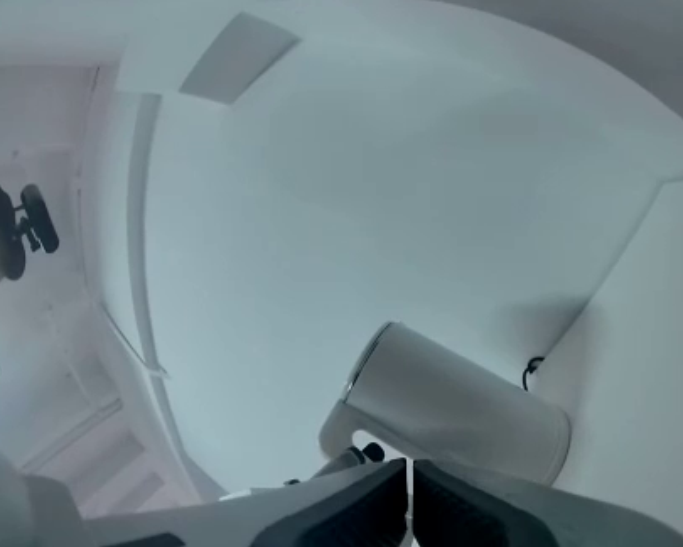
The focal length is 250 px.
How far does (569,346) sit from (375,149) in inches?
16.87

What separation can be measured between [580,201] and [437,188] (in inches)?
8.26

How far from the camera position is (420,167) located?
382mm

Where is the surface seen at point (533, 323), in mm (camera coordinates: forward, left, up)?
(314, -292, -66)

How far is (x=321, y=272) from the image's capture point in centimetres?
51.7

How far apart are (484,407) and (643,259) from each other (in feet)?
0.89

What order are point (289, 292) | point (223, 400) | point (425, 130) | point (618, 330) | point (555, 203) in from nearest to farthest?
point (618, 330)
point (555, 203)
point (425, 130)
point (289, 292)
point (223, 400)

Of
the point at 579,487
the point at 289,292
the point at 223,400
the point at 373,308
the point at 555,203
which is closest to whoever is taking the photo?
the point at 579,487

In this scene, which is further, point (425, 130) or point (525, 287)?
point (425, 130)

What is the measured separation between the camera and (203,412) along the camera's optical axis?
1056 millimetres

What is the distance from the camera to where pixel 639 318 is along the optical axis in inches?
5.70

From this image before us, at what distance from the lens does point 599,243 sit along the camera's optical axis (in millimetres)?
247

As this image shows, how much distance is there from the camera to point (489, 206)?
0.33 m

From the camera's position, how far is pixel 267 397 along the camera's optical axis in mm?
722

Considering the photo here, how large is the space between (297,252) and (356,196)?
0.17m

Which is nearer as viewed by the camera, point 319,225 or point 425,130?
point 425,130

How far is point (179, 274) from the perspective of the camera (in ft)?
2.73

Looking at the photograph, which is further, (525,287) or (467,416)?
(525,287)

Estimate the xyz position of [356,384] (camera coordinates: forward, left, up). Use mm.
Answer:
(229, -11, -104)

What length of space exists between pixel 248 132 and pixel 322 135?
0.21m

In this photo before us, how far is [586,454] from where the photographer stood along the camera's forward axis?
0.403ft

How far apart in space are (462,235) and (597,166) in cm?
22.2

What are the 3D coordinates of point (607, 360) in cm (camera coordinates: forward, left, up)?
(16.5, -27.7, -7.8)
